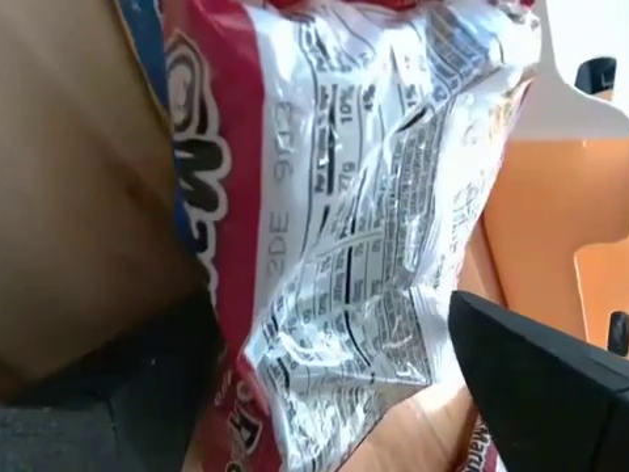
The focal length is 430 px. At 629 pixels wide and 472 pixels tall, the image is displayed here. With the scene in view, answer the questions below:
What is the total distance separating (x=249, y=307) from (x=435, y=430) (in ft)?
0.584

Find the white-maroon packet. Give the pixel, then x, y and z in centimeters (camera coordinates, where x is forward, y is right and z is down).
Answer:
(368, 224), at (8.1, 1.0, -0.2)

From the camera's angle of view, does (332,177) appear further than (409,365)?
No

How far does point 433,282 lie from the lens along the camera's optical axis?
0.100 meters

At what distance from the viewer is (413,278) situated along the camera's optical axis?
0.094 meters

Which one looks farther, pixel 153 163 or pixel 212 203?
pixel 153 163

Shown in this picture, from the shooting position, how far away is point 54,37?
0.069 m

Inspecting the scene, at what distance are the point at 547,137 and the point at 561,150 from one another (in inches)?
1.19

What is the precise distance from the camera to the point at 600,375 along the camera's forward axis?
0.218ft

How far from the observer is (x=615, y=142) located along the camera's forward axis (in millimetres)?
206

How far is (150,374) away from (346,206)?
1.68 inches

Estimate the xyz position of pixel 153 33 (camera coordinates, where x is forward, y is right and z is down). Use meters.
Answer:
(0.080, -0.031, -0.039)

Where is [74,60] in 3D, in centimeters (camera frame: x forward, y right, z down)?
(7.1, -4.2, -3.0)

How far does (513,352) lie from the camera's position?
8.2 centimetres

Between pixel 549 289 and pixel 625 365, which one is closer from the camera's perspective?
pixel 625 365

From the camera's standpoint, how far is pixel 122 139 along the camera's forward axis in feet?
0.259

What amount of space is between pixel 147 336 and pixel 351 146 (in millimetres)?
49

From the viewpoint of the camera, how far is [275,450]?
0.076 m
